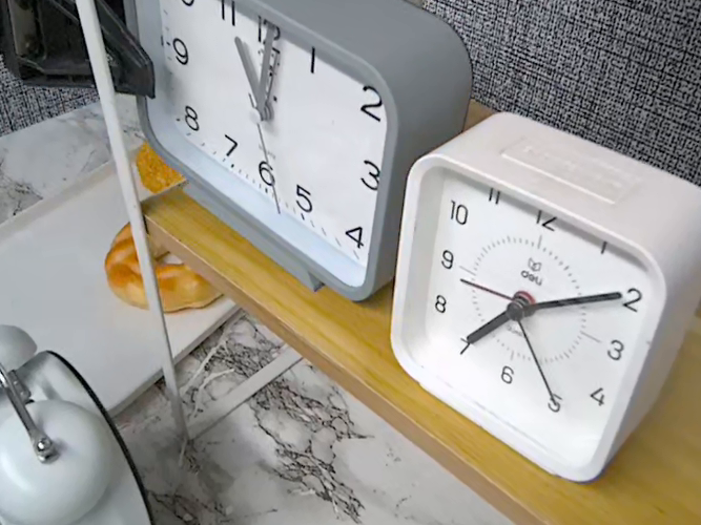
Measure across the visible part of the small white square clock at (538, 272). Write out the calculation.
True size ≈ 9.5 cm
Endpoints: (474, 420), (595, 145)
Apparent size = √((595 − 474)² + (420 − 145)²) = 300 px
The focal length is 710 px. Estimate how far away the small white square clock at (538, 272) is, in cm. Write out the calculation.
Distance = focal length × true size / apparent size = 710 × 9.5 / 300 = 22.5 cm
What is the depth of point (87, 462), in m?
0.292
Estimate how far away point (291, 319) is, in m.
0.295
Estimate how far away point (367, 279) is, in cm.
27.9
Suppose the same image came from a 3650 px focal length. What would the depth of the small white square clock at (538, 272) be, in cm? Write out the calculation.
Distance = focal length × true size / apparent size = 3650 × 9.5 / 300 = 115.6 cm
